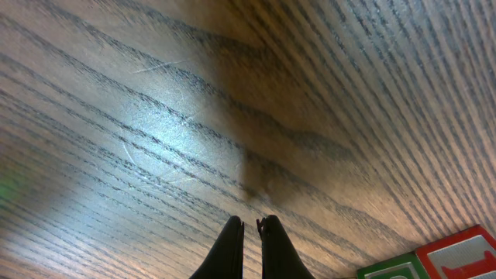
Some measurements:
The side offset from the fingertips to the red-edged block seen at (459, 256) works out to 90 mm right.
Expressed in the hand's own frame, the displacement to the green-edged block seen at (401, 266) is 72 mm right, 32 mm down and 8 mm forward.
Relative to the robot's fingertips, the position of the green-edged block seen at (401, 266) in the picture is lower.
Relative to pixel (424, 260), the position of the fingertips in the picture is higher.
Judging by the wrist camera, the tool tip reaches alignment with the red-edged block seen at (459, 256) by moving down.
